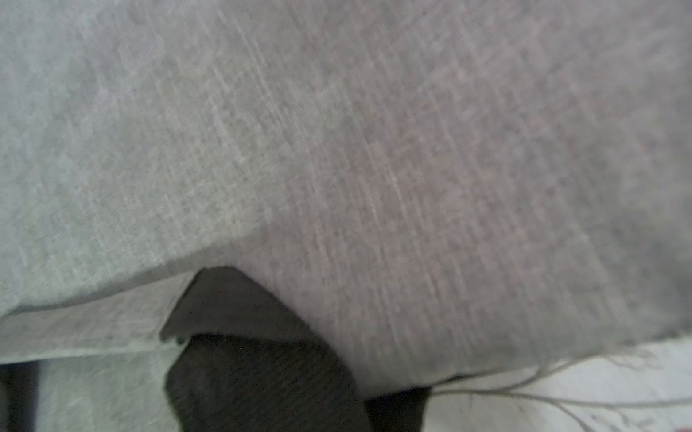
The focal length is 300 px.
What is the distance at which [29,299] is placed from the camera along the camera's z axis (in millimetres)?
134

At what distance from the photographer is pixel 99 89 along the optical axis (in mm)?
111

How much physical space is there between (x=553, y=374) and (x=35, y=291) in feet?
0.639

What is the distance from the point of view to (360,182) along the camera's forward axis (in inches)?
3.15

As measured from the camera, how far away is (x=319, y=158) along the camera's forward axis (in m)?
0.083

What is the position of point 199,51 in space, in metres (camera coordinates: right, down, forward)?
(-0.046, -0.049, 0.094)

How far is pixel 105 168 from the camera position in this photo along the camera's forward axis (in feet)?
0.368

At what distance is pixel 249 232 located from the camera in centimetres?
9.2

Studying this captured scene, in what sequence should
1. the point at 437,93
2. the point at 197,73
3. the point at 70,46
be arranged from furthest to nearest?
the point at 70,46, the point at 197,73, the point at 437,93

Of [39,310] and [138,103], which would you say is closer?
[138,103]

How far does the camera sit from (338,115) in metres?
0.081

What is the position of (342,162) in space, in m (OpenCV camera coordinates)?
(-0.001, -0.014, 0.081)

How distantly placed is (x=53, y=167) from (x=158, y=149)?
0.182ft

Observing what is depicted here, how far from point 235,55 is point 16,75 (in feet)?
0.364

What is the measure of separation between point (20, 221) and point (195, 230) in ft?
0.308

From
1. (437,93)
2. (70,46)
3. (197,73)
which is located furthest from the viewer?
(70,46)

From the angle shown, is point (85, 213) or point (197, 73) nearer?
point (197, 73)

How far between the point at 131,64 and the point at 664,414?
0.183 m

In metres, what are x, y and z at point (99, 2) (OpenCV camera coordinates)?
(-0.089, -0.073, 0.109)

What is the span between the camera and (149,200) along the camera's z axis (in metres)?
0.107

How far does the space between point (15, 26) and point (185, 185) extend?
111mm

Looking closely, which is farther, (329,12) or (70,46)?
(70,46)

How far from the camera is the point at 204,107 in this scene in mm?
95
